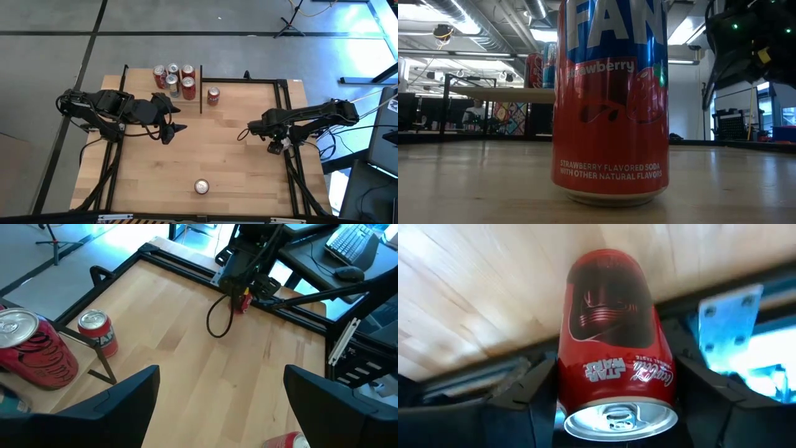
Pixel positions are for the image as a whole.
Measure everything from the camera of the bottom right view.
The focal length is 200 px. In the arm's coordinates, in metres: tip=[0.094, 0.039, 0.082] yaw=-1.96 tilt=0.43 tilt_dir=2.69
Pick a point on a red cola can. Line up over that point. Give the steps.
Red cola can: pixel (612, 342)
Where the gripper would land: (616, 370)
Gap right in the picture ≈ -0.004 m
Gap up in the picture ≈ 0.031 m
Picture right, in the arm's axes = (cos(yaw), sin(yaw)) = (cos(-1.96), sin(-1.96)) = (-0.379, -0.925)
Picture up, in the arm's axes = (-sin(yaw), cos(yaw)) = (0.925, -0.379)
Move = gap right × picture right + gap up × picture up = -0.004 × (-0.379, -0.925) + 0.031 × (0.925, -0.379) = (0.030, -0.008) m
Target = tip + move = (0.094, 0.039) + (0.030, -0.008) = (0.124, 0.031) m
Distance to move = √(0.030² + (-0.008)²) = 0.031 m
Lined up before the move (within 0.02 m)? 0.031 ≥ 0.02, so no
